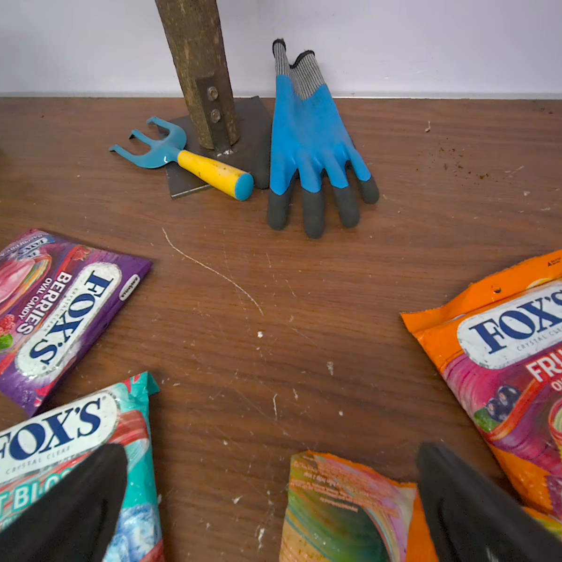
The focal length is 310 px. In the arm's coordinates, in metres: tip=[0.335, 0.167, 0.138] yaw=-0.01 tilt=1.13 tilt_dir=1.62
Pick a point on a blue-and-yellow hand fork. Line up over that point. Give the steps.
Blue-and-yellow hand fork: at (184, 160)
Going straight down, the gripper lands at: (283, 505)
Offset right in the image: about -0.098 m
Offset up in the image: about 0.300 m
Image right, in the arm's axes = (cos(yaw), sin(yaw)) = (cos(-0.01), sin(-0.01)) = (1.000, -0.010)
Image up, in the arm's axes = (-sin(yaw), cos(yaw)) = (0.010, 1.000)
Move = offset right * image right + offset up * image up = -0.098 * (1.000, -0.010) + 0.300 * (0.010, 1.000) = (-0.095, 0.301) m
Target = tip + move = (0.335, 0.167) + (-0.095, 0.301) = (0.240, 0.468) m
Length of the move = sqrt((-0.095)^2 + 0.301^2) = 0.316 m
Already lined up (within 0.02 m)? 0.316 >= 0.02, so no
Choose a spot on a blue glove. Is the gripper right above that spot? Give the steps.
Blue glove: at (310, 146)
Going straight down, the gripper lands at: (283, 505)
Offset right in the image: about 0.042 m
Offset up in the image: about 0.296 m
Image right, in the arm's axes = (cos(yaw), sin(yaw)) = (cos(-0.01), sin(-0.01)) = (1.000, -0.010)
Image up, in the arm's axes = (-sin(yaw), cos(yaw)) = (0.010, 1.000)
Move = offset right * image right + offset up * image up = 0.042 * (1.000, -0.010) + 0.296 * (0.010, 1.000) = (0.045, 0.296) m
Target = tip + move = (0.335, 0.167) + (0.045, 0.296) = (0.380, 0.463) m
Length of the move = sqrt(0.045^2 + 0.296^2) = 0.299 m
Lined up (within 0.02 m)? 0.299 >= 0.02, so no
